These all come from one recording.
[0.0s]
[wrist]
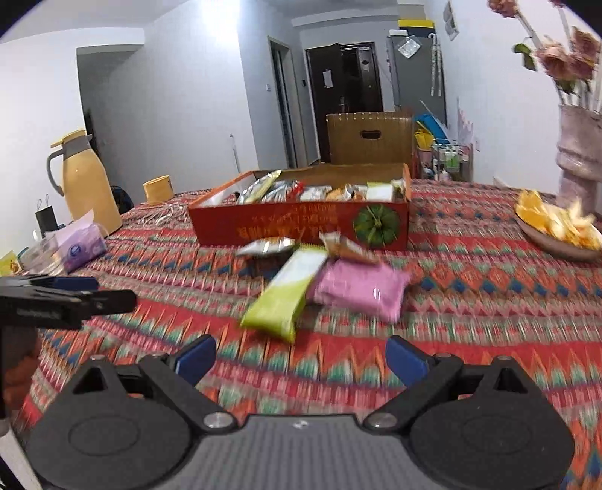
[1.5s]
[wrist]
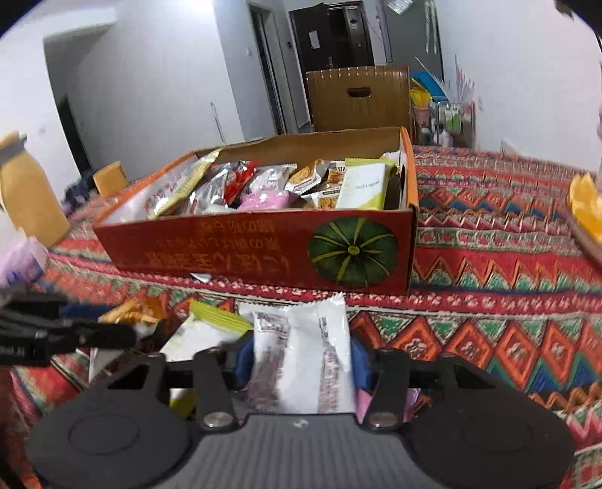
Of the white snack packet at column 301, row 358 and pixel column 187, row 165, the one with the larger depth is pixel column 187, row 165.
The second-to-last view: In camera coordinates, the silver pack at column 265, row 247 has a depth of 33cm.
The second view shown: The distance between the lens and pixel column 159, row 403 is 6cm.
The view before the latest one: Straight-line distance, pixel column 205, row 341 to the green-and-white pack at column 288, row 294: 14cm.
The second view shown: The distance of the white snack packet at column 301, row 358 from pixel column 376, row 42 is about 465cm.
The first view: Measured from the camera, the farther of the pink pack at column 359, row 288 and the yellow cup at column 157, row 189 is the yellow cup.
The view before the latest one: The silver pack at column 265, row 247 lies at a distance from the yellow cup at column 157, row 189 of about 66cm.
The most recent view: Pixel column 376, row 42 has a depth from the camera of 303cm.
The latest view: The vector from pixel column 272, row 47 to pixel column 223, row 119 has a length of 164cm.
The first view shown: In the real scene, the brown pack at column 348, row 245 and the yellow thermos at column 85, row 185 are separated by 68cm, point to point.
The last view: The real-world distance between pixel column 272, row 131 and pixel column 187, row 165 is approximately 313cm.
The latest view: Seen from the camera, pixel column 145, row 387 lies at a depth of 6cm.
